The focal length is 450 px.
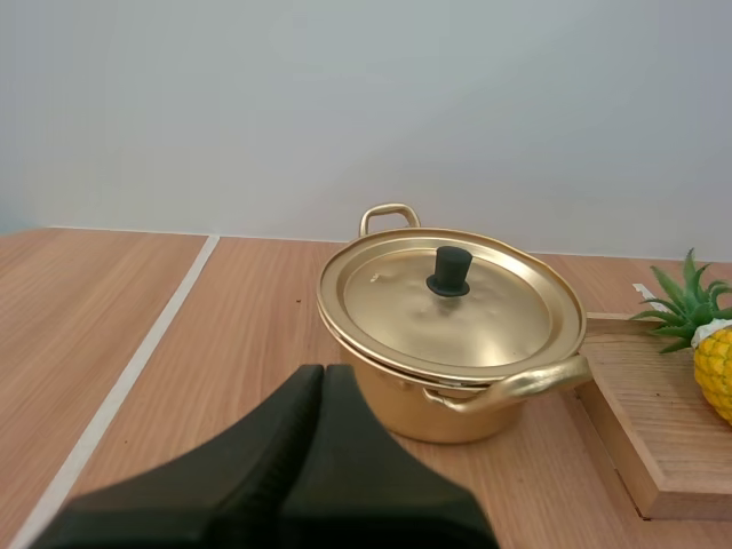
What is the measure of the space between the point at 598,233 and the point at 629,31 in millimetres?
203

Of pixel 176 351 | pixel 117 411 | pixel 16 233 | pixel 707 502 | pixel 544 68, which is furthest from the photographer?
pixel 16 233

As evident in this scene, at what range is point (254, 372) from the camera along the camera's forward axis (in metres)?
0.317

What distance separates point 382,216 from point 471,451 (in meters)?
0.273

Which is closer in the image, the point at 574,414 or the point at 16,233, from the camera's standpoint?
the point at 574,414

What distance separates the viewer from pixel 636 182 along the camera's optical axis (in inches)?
18.22

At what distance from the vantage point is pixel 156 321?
35.7cm

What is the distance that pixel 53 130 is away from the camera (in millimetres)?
429

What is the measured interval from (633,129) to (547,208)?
0.356 ft

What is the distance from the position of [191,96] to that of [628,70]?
0.405m

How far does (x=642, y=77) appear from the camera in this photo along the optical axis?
1.335 feet

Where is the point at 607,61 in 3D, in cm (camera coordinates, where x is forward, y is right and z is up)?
(39.9, 21.2, 19.1)

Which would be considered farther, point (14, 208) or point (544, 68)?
point (14, 208)

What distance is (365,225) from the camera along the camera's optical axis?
353mm

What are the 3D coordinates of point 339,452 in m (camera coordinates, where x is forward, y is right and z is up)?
(0.072, -0.006, -0.029)

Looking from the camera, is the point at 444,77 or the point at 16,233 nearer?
the point at 444,77

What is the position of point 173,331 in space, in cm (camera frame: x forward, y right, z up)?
(34.9, -15.8, -4.7)

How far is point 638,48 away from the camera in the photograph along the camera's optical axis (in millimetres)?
394

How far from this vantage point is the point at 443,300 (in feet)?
0.892

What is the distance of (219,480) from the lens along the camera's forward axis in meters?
0.061

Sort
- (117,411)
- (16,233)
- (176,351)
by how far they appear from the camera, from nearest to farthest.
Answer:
(117,411) < (176,351) < (16,233)

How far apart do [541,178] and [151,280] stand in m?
0.397

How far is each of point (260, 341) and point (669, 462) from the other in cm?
28.4
